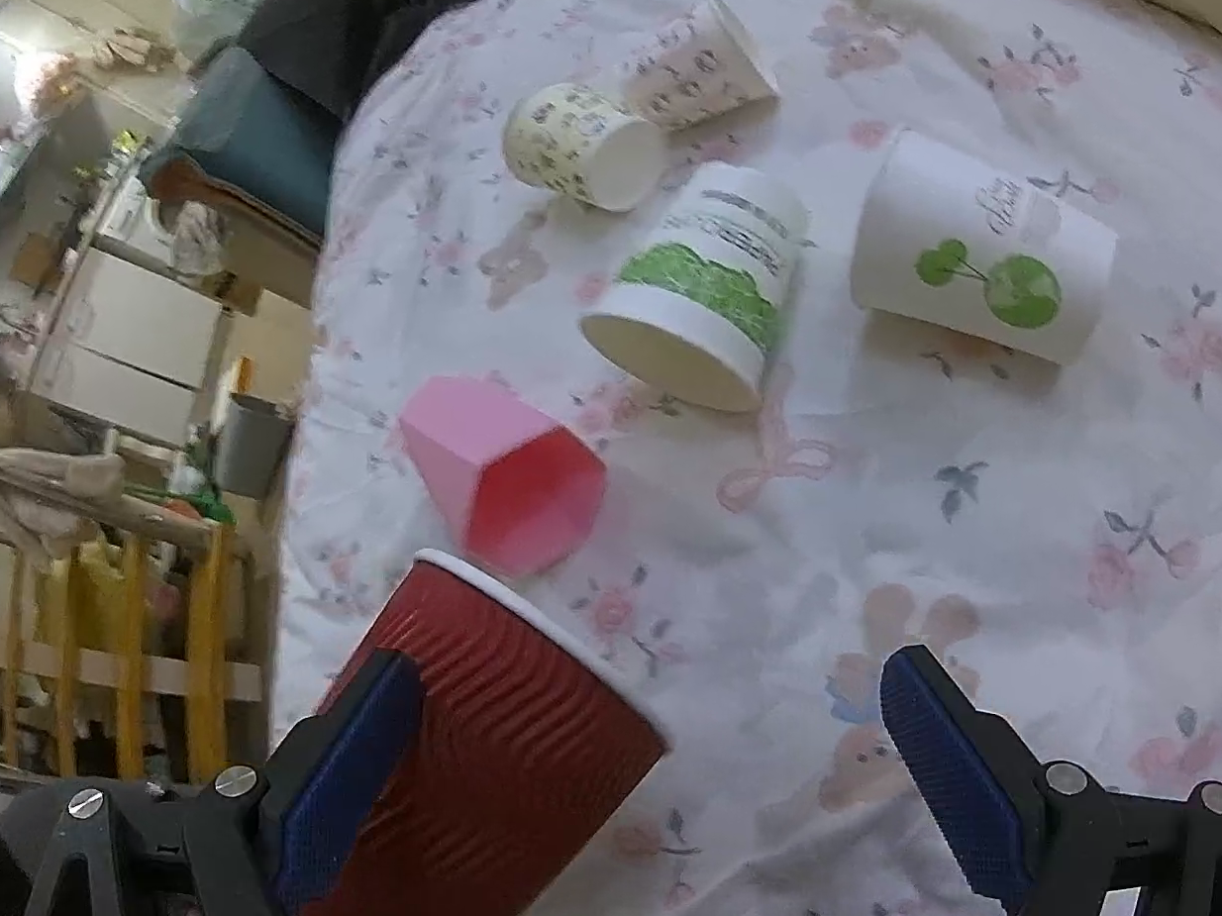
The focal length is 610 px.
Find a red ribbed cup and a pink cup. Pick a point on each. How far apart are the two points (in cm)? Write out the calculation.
Red ribbed cup: pixel (523, 759), depth ≈ 11.2 cm
Pink cup: pixel (517, 490), depth ≈ 23.1 cm
Offset across the image ≈ 5.9 cm
Depth offset = 23.1 − 11.2 = 11.9 cm
Straight-line distance = √(offset across the image² + depth offset²) = √(5.9² + 11.9²) = 13.3 cm
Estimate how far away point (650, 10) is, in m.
0.361
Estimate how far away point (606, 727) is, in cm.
12.0
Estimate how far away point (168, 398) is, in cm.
194.0
